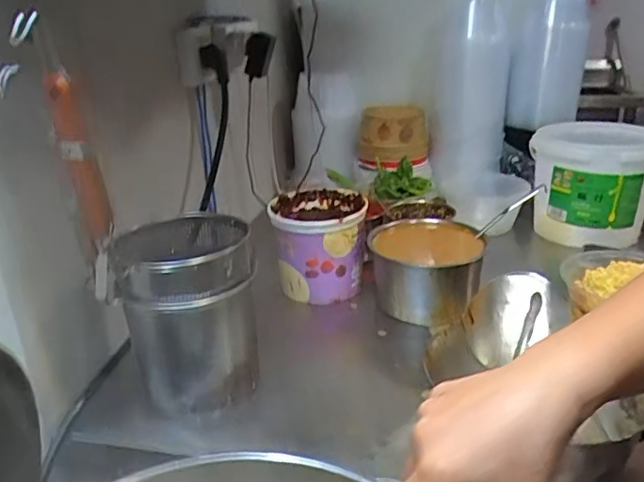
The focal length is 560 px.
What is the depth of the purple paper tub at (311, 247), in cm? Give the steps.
Edge pixels: (317, 188), (317, 305)
Physical size ≈ 18.6 cm
Size in pixels = 305 − 188 = 117 px
Distance from the camera = focal length × physical size ÷ size in pixels = 560 × 18.6 ÷ 117 = 89.0 cm
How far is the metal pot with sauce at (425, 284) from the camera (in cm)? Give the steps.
Edge pixels: (367, 244), (485, 244)
Physical size ≈ 17.7 cm
Size in pixels = 485 − 367 = 118 px
Distance from the camera = focal length × physical size ÷ size in pixels = 560 × 17.7 ÷ 118 = 84.0 cm
